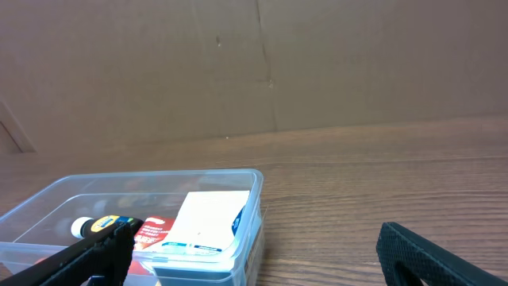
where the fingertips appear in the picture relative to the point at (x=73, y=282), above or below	above
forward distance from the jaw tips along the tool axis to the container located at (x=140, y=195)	235 mm
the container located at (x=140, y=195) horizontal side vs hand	left
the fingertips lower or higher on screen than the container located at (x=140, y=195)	lower
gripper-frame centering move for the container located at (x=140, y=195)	left by 164 mm, down by 154 mm
